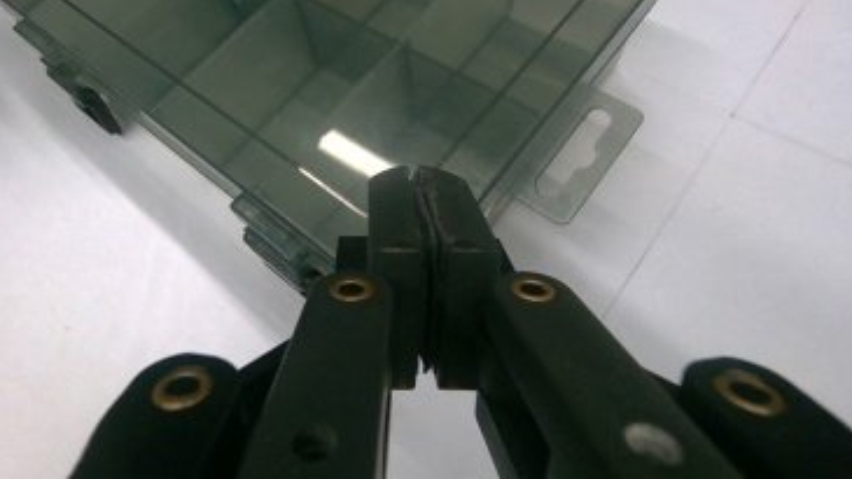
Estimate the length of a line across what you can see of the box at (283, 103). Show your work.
Physical span: about 18.6 cm
Endpoints: (75, 103), (626, 103)
Span in the image = 626 - 75 = 551 px
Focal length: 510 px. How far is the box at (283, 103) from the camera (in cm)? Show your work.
Depth = focal length * physical span / span in the image = 510 * 18.6 / 551 = 17.2 cm
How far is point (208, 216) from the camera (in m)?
0.183
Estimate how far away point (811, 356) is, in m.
0.136
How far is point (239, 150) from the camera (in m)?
0.135
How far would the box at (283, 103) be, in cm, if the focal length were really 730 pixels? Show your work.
Depth = focal length * physical span / span in the image = 730 * 18.6 / 551 = 24.6 cm
